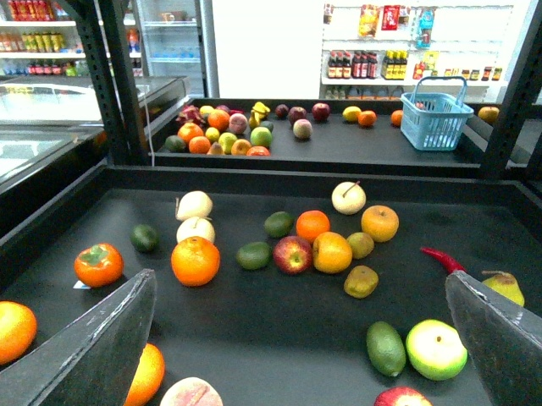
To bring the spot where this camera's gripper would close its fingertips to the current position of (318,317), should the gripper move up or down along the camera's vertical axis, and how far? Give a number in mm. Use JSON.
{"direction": "down", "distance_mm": 180}

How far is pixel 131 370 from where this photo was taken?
3.42 inches

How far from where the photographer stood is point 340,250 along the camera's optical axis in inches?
27.20

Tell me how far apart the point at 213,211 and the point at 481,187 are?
0.730 meters

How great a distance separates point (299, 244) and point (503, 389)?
0.624 meters

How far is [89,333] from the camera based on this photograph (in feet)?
0.233

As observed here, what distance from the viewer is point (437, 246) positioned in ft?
2.567

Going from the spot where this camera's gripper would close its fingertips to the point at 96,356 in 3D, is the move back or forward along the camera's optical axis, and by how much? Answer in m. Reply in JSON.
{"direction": "back", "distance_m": 0.029}

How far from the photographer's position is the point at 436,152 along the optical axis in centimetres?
126.2

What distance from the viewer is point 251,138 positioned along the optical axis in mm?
1389

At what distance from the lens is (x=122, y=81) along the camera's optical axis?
96.1 cm

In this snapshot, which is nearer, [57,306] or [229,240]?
[57,306]

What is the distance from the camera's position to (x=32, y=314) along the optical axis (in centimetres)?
58.0

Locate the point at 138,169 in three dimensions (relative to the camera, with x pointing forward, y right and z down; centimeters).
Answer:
(101.7, -40.1, -11.4)

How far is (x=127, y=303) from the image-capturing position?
8.2cm

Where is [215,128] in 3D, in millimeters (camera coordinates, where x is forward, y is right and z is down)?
(1570, -259, -365)

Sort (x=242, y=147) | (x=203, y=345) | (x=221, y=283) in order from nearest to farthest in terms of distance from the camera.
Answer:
(x=203, y=345) → (x=221, y=283) → (x=242, y=147)

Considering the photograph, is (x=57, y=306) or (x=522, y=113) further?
(x=522, y=113)

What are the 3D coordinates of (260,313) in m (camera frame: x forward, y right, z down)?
(0.629, -0.020, 0.199)

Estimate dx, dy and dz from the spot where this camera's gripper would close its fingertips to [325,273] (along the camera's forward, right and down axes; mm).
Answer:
(611, 107, 118)

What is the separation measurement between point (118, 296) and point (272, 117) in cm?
164.9

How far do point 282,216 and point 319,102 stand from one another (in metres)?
1.079

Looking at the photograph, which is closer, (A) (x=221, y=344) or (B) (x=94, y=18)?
(A) (x=221, y=344)

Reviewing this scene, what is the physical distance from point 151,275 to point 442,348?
1.751ft

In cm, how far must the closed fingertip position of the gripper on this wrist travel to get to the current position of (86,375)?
5.7

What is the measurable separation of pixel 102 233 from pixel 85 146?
35.8 centimetres

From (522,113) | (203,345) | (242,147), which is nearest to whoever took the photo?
(203,345)
